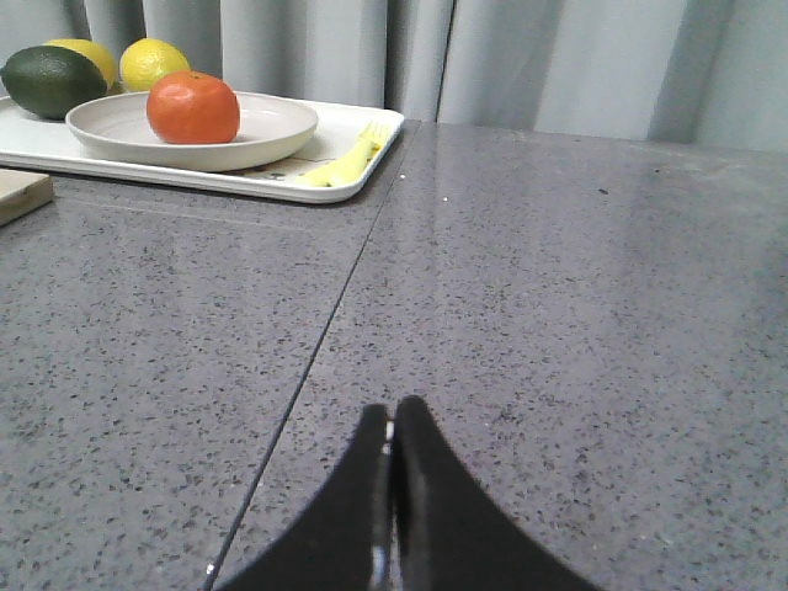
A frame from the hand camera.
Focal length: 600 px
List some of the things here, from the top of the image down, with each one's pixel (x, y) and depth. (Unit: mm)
- yellow lemon: [96, 52], 623 mm
- yellow lemon: [145, 60], 597 mm
- white plate: [117, 127], 536 mm
- white tray: [26, 140], 508 mm
- yellow fork: [349, 168], 461 mm

